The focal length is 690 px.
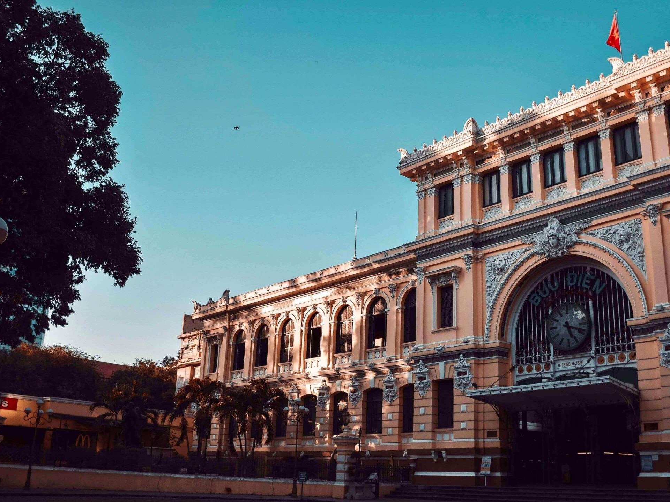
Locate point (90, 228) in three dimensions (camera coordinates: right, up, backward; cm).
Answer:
(-764, 70, -2197)

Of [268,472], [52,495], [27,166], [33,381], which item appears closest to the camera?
[27,166]

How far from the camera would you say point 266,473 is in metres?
29.0

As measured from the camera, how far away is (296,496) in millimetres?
25541

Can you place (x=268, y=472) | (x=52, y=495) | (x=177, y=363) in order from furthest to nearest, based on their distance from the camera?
(x=177, y=363)
(x=268, y=472)
(x=52, y=495)

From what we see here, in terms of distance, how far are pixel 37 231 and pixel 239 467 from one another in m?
14.7

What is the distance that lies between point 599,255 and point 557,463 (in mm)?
8106

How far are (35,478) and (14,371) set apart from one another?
2979 cm

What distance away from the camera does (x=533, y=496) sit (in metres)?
22.5

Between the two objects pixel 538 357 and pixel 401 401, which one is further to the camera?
pixel 401 401

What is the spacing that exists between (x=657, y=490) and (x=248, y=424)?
23.2m

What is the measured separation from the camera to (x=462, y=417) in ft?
90.6

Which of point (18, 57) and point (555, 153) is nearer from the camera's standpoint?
point (18, 57)

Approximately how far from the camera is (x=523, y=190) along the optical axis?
28987 mm

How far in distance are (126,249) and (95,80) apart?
5374mm

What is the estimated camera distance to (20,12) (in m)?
20.5

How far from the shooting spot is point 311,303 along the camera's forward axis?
40.1 meters

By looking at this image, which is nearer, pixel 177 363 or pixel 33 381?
pixel 33 381

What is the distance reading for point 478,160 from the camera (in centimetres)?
3090

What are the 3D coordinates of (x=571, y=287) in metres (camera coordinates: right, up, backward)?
(9.15, -1.43, -26.37)

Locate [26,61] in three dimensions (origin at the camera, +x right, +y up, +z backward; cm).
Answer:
(-862, 531, -1975)

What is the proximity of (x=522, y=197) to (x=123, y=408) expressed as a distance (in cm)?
2644

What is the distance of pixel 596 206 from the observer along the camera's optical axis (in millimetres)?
25434
